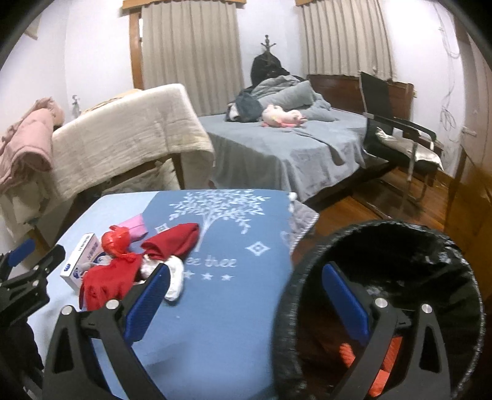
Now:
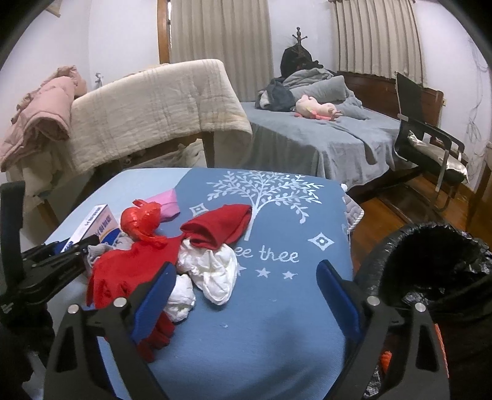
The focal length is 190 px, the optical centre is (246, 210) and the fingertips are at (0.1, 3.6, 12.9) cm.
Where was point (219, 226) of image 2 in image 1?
[166, 243]
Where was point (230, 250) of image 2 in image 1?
[178, 260]
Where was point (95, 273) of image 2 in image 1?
[85, 282]
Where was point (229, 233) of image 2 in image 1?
[175, 248]
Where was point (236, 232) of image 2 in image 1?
[183, 246]
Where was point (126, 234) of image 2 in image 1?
[106, 253]
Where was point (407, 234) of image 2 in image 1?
[344, 235]
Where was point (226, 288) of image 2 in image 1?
[174, 288]
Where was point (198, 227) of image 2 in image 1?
[151, 245]
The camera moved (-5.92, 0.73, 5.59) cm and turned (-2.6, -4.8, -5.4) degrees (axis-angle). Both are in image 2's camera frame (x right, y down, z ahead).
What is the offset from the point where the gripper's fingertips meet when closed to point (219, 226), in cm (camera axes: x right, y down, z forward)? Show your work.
Same point in image 1: (166, 243)
Lens distortion: too large to triangulate
Depth ≈ 17.4 cm
Right of the camera = (x - centre x) × depth / focal length = (219 - 246) × 17.4 / 190 = -2.5 cm
Down from the camera = (y - centre y) × depth / focal length = (226 - 210) × 17.4 / 190 = 1.5 cm
From the fingertips = (right, down, depth) - fingertips = (-2.5, 1.5, 17.4) - (0.1, 3.6, 12.9) = (-2.6, -2.1, 4.5) cm
If I closed now, would that point be between the fingertips? no
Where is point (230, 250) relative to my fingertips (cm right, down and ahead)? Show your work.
Same point in image 1: (178, 260)
Lens distortion: too large to triangulate
Depth ≈ 18.0 cm
Right of the camera = (x - centre x) × depth / focal length = (230 - 246) × 18.0 / 190 = -1.5 cm
Down from the camera = (y - centre y) × depth / focal length = (250 - 210) × 18.0 / 190 = 3.8 cm
From the fingertips = (right, down, depth) - fingertips = (-1.5, 3.8, 18.0) - (0.1, 3.6, 12.9) = (-1.6, 0.2, 5.1) cm
If I closed now, would that point be between the fingertips? no
